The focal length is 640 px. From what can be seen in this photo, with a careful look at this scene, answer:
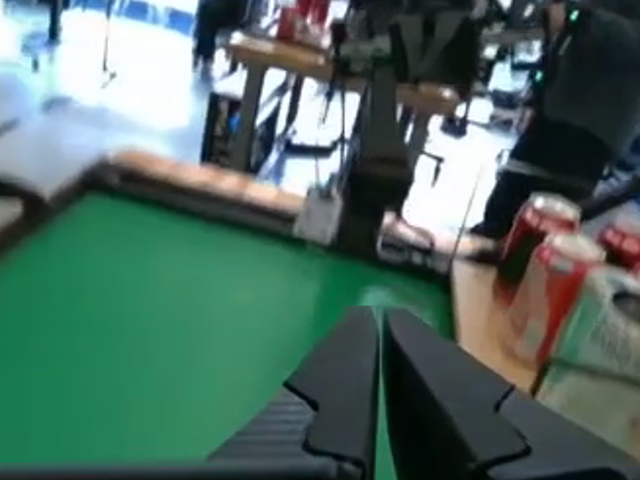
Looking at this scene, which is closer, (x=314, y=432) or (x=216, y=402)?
(x=314, y=432)

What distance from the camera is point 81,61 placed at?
4192mm

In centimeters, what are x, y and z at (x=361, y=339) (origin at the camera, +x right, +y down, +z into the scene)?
(0.6, 1.4, 9.0)

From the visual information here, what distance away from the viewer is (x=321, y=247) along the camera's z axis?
0.847 m

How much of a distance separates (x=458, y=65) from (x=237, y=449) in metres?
0.509

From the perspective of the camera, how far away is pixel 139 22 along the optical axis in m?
4.254

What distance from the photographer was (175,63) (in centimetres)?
418.5

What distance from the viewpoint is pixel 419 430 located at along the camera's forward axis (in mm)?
79

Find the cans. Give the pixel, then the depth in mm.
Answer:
(607, 308), 423 mm

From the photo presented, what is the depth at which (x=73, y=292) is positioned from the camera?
0.644 m

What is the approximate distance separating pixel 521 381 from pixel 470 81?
0.913 ft

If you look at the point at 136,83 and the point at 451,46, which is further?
the point at 136,83

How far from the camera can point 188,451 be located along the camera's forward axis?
0.495 m

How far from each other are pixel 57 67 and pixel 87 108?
0.749 metres

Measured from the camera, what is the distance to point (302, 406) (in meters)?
0.070

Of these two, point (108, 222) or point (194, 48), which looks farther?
point (194, 48)

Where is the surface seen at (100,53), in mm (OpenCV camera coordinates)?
(-1483, -1257, 4246)

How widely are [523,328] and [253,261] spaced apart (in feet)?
1.103
